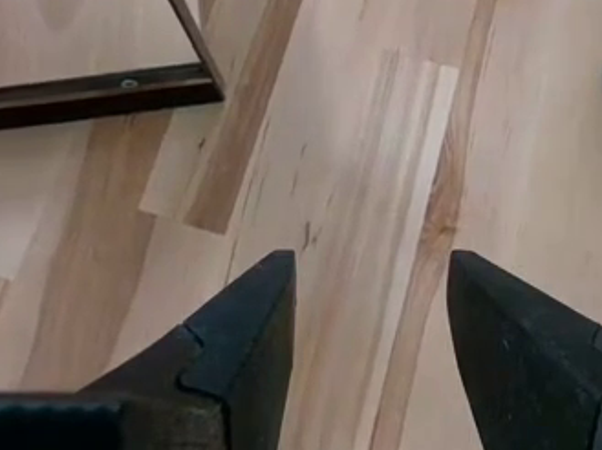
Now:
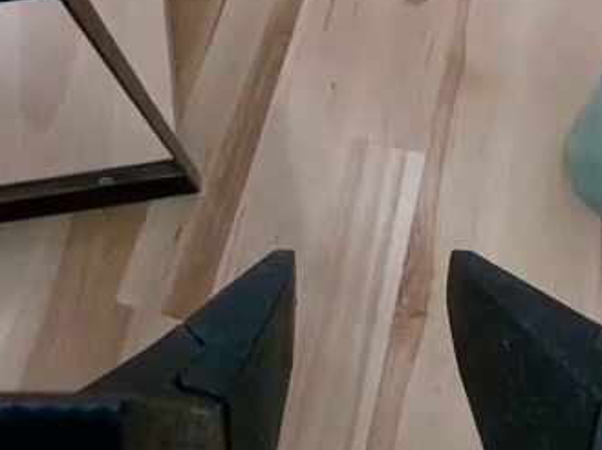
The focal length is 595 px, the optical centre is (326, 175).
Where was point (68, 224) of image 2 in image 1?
[89, 130]
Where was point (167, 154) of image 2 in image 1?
[194, 56]
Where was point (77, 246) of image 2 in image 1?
[99, 152]
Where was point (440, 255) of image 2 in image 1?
[470, 175]
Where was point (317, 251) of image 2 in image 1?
[344, 166]
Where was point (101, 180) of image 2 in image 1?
[124, 82]
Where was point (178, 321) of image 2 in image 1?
[202, 230]
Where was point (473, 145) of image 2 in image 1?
[510, 61]
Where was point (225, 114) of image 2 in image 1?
[251, 21]
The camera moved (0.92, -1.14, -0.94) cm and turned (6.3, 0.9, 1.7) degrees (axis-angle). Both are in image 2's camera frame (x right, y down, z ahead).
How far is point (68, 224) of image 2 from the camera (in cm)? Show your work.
In image 1: (89, 130)
Lens distortion: small
With the camera's turn undone = (89, 130) rotated by (-6.3, -0.9, -1.7) degrees = (78, 203)
Disparity in y = 203 − 224 = -21 px
Pixels from centre = 203 − 175 = 28 px
Depth = (focal length × move down − pixels from centre × move ahead) / disparity = (595 × (-1.14) − 28 × (-0.94)) / (-21) = (-678.3 − (-26.32)) / (-21) = -651.98 / (-21) = 31.0 cm
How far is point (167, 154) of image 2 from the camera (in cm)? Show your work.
In image 1: (194, 56)
Lens distortion: small
With the camera's turn undone = (194, 56) rotated by (-6.3, -0.9, -1.7) degrees = (184, 127)
Disparity in y = 127 − 154 = -27 px
Pixels from centre = 127 − 175 = -48 px
Depth = (focal length × move down − pixels from centre × move ahead) / disparity = (595 × (-1.14) − (-48) × (-0.94)) / (-27) = (-678.3 − 45.12) / (-27) = -723.42 / (-27) = 26.8 cm
